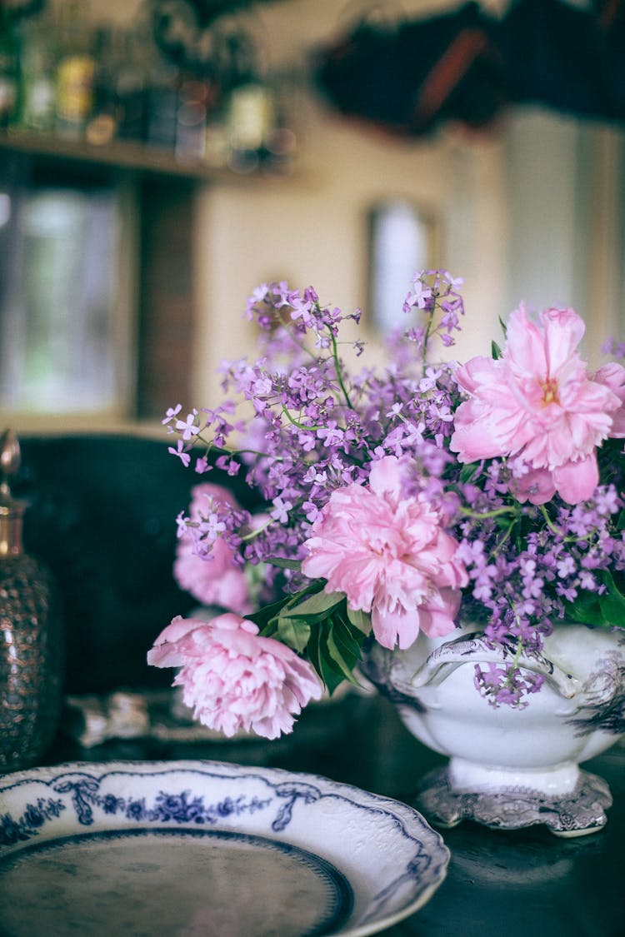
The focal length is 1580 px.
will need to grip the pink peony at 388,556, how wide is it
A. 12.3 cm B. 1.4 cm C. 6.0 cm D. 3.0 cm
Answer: A. 12.3 cm
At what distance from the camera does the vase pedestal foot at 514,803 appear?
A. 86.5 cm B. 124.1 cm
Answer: B. 124.1 cm
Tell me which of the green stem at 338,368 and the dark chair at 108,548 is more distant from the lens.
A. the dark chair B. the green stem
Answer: A. the dark chair
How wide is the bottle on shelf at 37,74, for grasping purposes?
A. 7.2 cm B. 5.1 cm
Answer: A. 7.2 cm
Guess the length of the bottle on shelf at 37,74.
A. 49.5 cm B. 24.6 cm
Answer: B. 24.6 cm
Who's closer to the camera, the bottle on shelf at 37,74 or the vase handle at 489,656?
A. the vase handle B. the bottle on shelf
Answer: A. the vase handle
